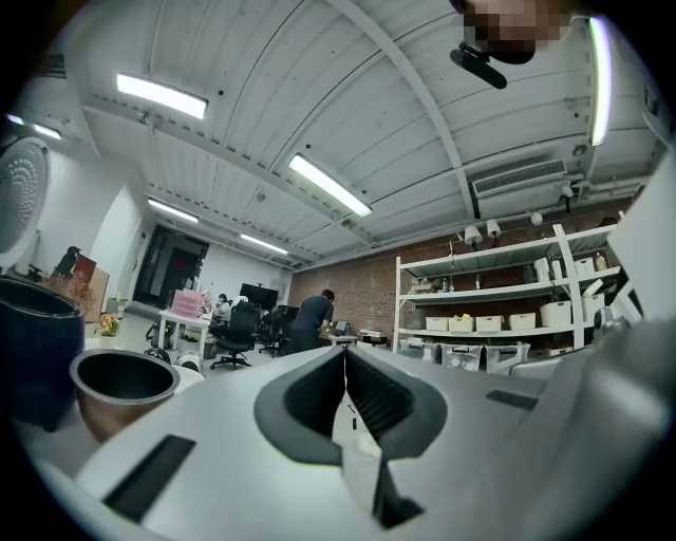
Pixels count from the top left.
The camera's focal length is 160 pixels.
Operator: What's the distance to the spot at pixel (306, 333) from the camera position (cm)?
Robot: Somewhere near 186.6 cm.
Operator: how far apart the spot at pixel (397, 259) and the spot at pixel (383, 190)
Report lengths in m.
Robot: It comes to 1.028 m.
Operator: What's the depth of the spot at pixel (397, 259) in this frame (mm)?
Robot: Estimated at 2190 mm.
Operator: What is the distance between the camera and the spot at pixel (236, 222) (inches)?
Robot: 129.6 in from the camera.
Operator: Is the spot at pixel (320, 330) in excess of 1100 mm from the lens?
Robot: Yes
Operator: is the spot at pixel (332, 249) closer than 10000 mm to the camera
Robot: Yes
